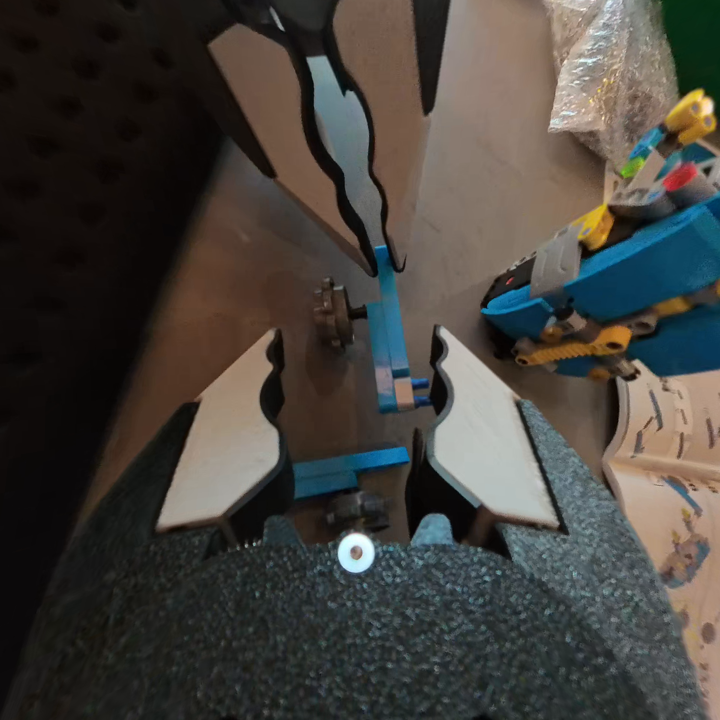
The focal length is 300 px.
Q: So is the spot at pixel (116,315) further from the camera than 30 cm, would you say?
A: No
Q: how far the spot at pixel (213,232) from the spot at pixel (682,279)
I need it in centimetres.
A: 20.2 cm
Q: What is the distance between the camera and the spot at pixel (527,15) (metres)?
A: 0.257 m
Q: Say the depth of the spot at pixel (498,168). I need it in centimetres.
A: 22.6 cm
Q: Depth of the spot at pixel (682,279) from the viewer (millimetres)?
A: 103 mm
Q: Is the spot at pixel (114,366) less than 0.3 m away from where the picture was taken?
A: Yes
